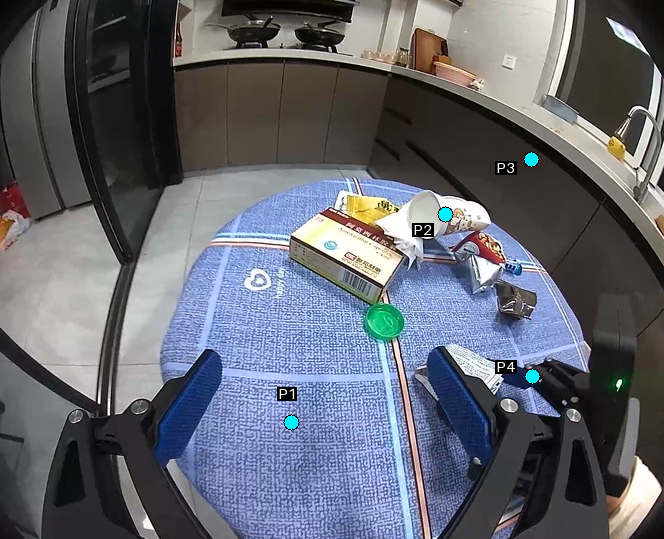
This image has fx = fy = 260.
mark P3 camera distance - 59.3 centimeters.
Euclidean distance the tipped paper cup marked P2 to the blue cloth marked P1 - 23.2 centimeters.
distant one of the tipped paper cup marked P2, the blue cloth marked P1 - The tipped paper cup.
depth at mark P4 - 15.9 centimeters.
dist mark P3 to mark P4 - 76.3 centimeters.
